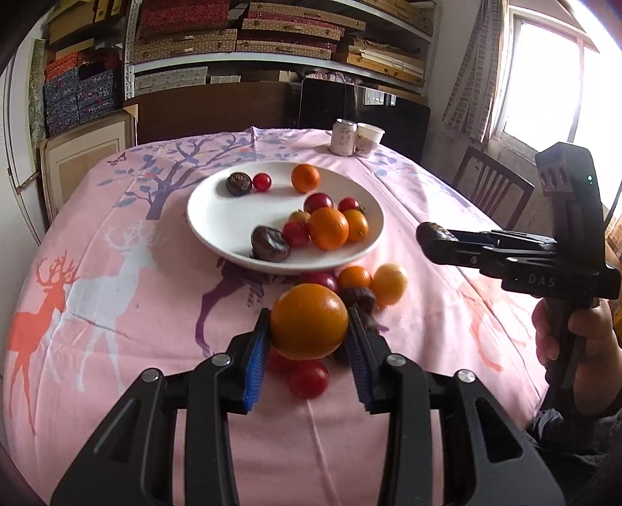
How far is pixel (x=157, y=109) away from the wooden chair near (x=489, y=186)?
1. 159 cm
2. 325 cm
1.
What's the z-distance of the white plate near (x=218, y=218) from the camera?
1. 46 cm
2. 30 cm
2.
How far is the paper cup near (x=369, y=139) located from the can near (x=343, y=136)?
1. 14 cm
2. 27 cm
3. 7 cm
3.
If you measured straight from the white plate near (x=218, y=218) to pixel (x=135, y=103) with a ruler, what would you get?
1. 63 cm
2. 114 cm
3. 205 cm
2.
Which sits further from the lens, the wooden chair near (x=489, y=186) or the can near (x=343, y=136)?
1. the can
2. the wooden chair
2.
